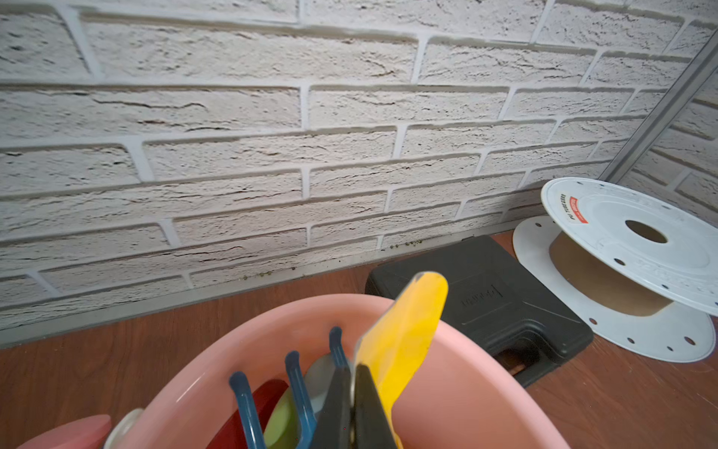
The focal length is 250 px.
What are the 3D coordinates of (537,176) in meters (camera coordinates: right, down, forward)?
(0.367, -0.103, 0.500)

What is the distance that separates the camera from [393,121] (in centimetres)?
32.0

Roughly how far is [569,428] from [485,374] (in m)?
0.26

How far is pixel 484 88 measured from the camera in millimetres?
335

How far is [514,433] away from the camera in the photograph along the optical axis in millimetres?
132

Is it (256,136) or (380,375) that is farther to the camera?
(256,136)

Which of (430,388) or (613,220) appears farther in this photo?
(613,220)

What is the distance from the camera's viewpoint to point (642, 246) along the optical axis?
371 millimetres

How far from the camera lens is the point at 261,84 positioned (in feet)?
0.81

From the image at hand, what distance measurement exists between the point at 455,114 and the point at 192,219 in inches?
14.49

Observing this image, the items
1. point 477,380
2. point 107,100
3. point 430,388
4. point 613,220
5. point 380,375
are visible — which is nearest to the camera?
point 380,375

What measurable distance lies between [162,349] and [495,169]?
0.56m

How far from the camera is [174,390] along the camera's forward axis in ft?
0.43

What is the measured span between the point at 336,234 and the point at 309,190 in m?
0.10

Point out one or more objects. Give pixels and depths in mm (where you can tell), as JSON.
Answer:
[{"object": "blue rake", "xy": [299, 388], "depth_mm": 159}, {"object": "yellow spade", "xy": [404, 330]}]

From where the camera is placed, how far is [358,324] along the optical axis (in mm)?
175

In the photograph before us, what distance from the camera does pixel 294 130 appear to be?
0.28 metres

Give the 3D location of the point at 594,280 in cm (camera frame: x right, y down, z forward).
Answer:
(38.2, 7.3, 39.8)
